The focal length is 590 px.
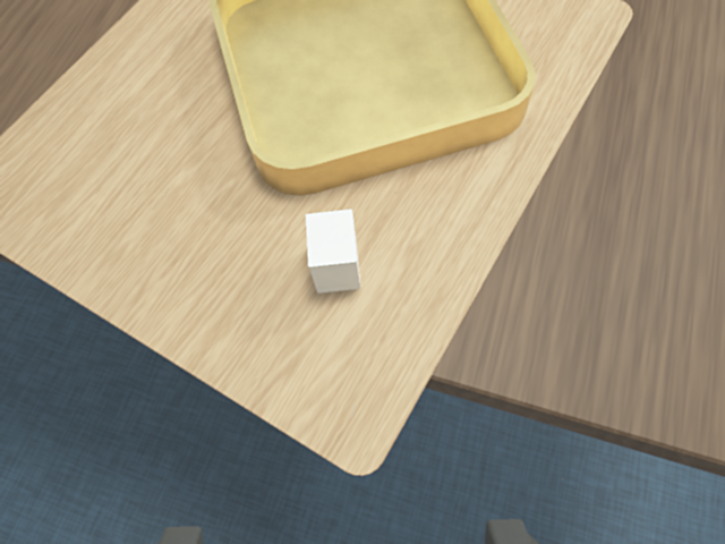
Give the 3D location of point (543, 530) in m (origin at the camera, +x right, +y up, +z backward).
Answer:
(0.301, -0.431, -0.976)

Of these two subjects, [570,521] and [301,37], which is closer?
[301,37]

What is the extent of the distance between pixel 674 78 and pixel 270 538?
0.904 meters

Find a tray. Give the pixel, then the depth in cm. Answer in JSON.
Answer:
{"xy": [368, 84], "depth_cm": 46.1}

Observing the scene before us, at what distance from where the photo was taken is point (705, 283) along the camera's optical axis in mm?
378

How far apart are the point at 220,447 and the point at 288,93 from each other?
2.575 ft

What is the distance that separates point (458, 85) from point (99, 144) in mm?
283

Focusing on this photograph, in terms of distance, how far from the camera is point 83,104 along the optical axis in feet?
1.555

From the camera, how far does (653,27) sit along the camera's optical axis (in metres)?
0.474

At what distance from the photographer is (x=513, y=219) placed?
0.406 meters

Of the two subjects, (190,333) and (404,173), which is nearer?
(190,333)

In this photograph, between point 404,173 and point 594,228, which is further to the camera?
point 404,173

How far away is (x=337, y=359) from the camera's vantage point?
1.214ft

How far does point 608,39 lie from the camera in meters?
0.471

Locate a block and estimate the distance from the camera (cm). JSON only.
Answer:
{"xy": [333, 251], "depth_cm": 35.7}

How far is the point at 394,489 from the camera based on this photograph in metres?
1.018

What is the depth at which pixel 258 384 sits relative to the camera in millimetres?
366

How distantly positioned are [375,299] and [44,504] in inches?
37.65

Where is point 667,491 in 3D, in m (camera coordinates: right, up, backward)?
(0.516, -0.371, -0.991)
